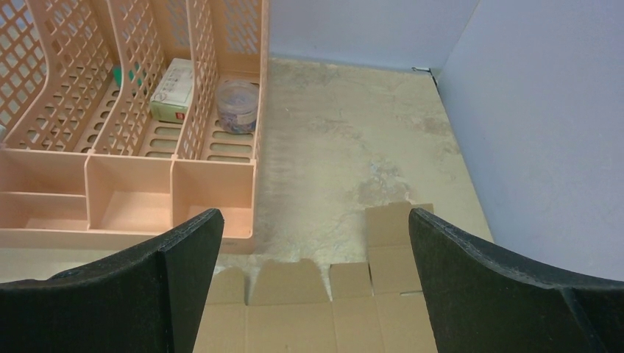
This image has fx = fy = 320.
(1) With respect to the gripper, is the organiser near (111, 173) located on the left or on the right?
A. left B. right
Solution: A
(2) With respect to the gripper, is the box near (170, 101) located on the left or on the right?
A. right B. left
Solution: B
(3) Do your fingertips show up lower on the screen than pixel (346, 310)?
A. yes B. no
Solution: B
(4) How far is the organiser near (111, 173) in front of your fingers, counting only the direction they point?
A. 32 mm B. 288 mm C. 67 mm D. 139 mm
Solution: D
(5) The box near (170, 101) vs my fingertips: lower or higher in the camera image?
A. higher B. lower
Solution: A
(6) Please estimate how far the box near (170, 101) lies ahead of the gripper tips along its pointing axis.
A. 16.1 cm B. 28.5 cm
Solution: B
